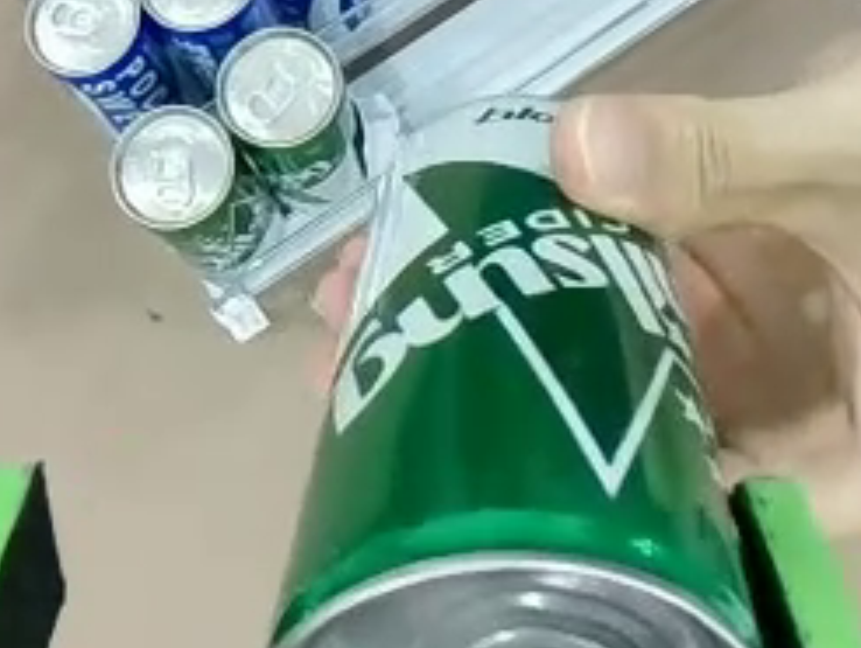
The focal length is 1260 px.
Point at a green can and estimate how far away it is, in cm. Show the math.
Location: (285, 103)
Opposite edges: (237, 136), (347, 100)
Span in pixels = √((347 - 237)² + (136 - 100)²) = 116 px
True span ≈ 4.7 cm
Distance from the camera = focal length × true span / span in pixels = 1260 × 4.7 / 116 = 51.1 cm
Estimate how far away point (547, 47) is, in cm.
64.5
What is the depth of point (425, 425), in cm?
12.6
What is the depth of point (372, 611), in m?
0.110
